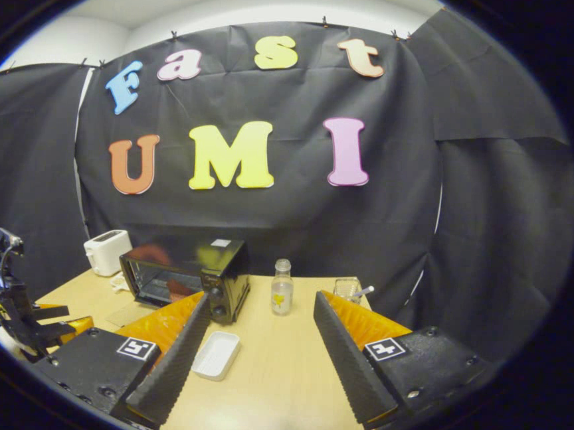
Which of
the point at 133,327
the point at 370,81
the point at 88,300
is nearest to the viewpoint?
the point at 133,327

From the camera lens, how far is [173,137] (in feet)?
2.539

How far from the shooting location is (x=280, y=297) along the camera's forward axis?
1.724ft

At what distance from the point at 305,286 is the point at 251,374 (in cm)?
40.0

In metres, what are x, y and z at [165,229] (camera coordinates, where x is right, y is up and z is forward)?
(-0.544, -0.075, 0.849)

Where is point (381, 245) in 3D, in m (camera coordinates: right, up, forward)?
(0.400, -0.146, 0.831)

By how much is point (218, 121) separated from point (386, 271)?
40.46 inches

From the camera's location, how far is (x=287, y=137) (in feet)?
2.534

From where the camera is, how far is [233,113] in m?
0.756

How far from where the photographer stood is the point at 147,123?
0.743m

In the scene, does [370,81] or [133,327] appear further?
[370,81]

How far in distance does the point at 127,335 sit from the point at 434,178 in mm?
1014

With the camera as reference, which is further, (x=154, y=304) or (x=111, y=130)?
(x=111, y=130)

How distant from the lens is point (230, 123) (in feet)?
2.517

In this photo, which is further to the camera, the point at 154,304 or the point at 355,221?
the point at 355,221

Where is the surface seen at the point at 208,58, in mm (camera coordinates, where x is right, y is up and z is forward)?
(-329, 838, 686)

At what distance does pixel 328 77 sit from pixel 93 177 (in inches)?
46.95

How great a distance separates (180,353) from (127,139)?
107.5cm

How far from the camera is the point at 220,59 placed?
68.8 centimetres

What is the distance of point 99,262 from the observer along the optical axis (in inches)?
23.18

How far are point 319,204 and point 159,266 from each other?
23.72 inches

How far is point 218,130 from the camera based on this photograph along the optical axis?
2.542 feet

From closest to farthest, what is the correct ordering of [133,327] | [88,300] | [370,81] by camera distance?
[133,327] < [88,300] < [370,81]
